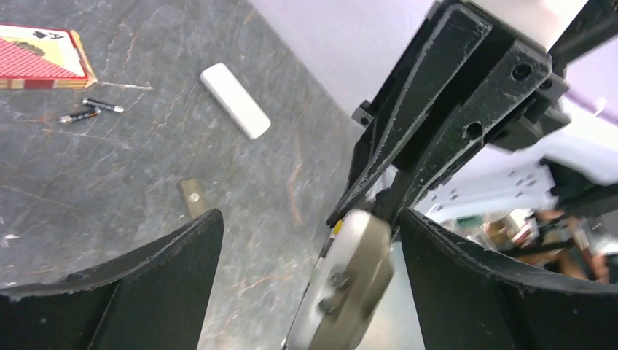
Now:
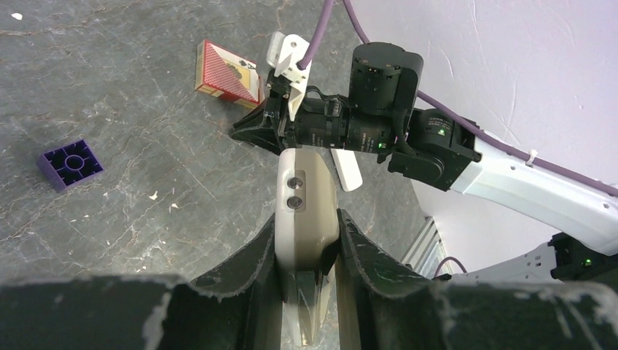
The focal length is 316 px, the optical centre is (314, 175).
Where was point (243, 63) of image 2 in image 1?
[39, 34]
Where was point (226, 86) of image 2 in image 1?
[23, 70]
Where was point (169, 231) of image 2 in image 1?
[15, 268]
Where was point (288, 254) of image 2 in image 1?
moved
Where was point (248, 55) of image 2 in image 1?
[52, 23]
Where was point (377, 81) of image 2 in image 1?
moved
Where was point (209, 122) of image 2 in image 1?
[24, 122]
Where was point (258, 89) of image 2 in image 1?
[79, 61]
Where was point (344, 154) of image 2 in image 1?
[235, 99]
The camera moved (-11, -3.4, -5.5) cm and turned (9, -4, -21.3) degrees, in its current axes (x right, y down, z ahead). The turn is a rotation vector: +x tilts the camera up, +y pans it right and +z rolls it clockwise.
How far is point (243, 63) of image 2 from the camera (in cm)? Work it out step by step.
Match in image 1: (39, 34)
Lens distortion: small
Without the rotation = (39, 34) rotated by (-9, 4, 21.3) degrees = (145, 20)
Disparity in x = 145 - 243 = -98 px
Pixels from centre = 145 - 314 = -169 px
Depth = (focal length · move right - pixels from centre · move ahead) / disparity = (316 · (-11) - (-169) · (-5.5)) / (-98) = (-3476 - 929.5) / (-98) = -4405.5 / (-98) = 45.0 cm
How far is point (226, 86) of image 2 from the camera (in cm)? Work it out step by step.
Match in image 1: (23, 70)
Lens distortion: small
Without the rotation = (23, 70) rotated by (-9, 4, 21.3) degrees = (118, 43)
Disparity in x = 118 - 226 = -108 px
Pixels from centre = 118 - 314 = -196 px
Depth = (focal length · move right - pixels from centre · move ahead) / disparity = (316 · (-11) - (-196) · (-5.5)) / (-108) = (-3476 - 1078) / (-108) = -4554 / (-108) = 42.2 cm
